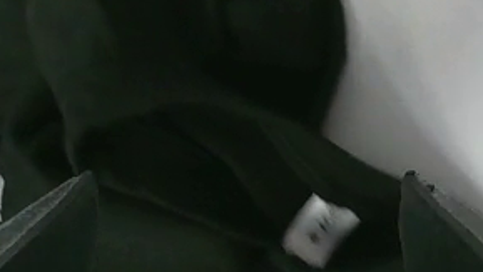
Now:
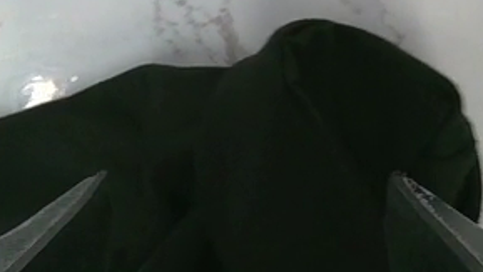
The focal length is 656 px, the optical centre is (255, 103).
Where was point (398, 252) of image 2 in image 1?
on the gripper
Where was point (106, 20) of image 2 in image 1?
out of view
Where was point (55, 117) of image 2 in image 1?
out of view
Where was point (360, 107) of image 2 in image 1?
out of view
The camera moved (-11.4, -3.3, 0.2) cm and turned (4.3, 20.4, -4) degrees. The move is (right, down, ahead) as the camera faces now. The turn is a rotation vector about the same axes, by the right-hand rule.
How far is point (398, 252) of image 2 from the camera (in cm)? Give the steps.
Same point in image 1: it moves with the camera, so can't triangulate
Depth ≈ 13.7 cm
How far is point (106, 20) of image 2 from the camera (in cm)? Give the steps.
Same point in image 1: out of view, so can't triangulate
Depth ≈ 20.2 cm
